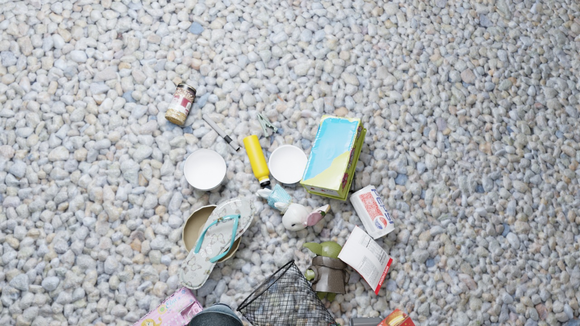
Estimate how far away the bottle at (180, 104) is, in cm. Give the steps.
Opposite edges: (189, 85), (173, 123)
Actual span across the view ≈ 11.6 cm
Apparent span = √((189 − 173)² + (123 − 85)²) = 41 px
Focal length ≈ 420 px
Depth = focal length × actual span / apparent span = 420 × 11.6 / 41 = 118.8 cm
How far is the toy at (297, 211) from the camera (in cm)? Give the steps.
Opposite edges: (256, 191), (322, 218)
Actual span across the view ≈ 19.2 cm
Apparent span = √((322 − 256)² + (218 − 191)²) = 71 px
Depth = focal length × actual span / apparent span = 420 × 19.2 / 71 = 113.6 cm
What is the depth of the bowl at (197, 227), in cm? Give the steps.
Opposite edges: (194, 211), (230, 258)
Actual span across the view ≈ 15.6 cm
Apparent span = √((230 − 194)² + (258 − 211)²) = 59 px
Depth = focal length × actual span / apparent span = 420 × 15.6 / 59 = 111.1 cm
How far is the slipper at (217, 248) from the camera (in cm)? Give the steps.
Opposite edges: (247, 198), (182, 285)
Actual span across the view ≈ 27.4 cm
Apparent span = √((247 − 182)² + (285 − 198)²) = 109 px
Depth = focal length × actual span / apparent span = 420 × 27.4 / 109 = 105.6 cm
